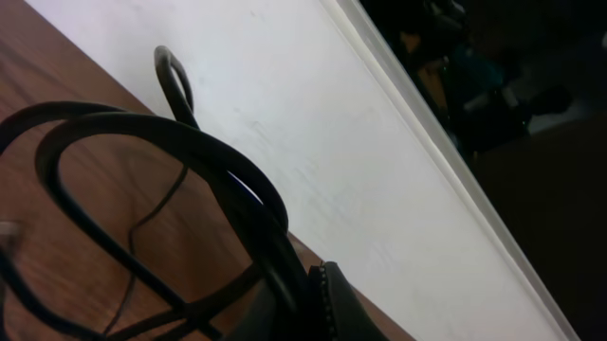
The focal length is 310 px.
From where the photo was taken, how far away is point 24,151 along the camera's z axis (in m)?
0.388

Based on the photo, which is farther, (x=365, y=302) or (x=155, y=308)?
(x=365, y=302)

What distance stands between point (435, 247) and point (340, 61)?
42.4 centimetres

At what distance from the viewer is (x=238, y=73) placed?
45.4 cm

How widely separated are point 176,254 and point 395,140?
1.265ft

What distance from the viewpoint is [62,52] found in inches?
18.35

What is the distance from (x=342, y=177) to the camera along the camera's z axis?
0.546 metres

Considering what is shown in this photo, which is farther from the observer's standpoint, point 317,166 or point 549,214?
point 549,214

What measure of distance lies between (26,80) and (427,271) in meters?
0.783

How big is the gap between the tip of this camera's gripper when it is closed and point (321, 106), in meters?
0.386

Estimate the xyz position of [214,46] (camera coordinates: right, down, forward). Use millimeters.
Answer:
(-129, -175, 433)

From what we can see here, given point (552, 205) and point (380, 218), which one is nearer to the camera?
point (380, 218)

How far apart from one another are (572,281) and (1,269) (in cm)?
121.3

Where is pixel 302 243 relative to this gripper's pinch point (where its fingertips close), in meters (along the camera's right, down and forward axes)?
(-0.008, 0.135, 0.618)

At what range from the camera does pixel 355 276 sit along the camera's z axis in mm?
763

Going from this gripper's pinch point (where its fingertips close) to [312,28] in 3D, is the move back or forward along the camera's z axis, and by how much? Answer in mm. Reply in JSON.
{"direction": "forward", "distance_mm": 290}

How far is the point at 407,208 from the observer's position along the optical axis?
1.837ft

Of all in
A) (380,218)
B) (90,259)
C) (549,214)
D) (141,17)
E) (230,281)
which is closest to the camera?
(90,259)

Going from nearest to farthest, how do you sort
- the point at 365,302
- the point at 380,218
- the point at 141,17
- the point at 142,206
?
the point at 141,17 < the point at 142,206 < the point at 380,218 < the point at 365,302

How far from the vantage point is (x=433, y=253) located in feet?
2.066

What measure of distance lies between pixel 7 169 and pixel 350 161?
1.511 feet

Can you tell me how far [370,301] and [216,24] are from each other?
0.751 metres

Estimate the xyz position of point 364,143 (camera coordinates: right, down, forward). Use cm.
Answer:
(9.2, -4.3, 48.5)

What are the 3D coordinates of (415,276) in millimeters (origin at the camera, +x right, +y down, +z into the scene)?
(251, 241, 700)

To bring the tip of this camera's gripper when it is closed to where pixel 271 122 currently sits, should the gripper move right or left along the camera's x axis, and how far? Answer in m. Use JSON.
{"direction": "left", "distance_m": 0.054}

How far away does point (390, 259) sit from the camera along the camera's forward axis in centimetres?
67.8

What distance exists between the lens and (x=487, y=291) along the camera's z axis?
0.676 meters
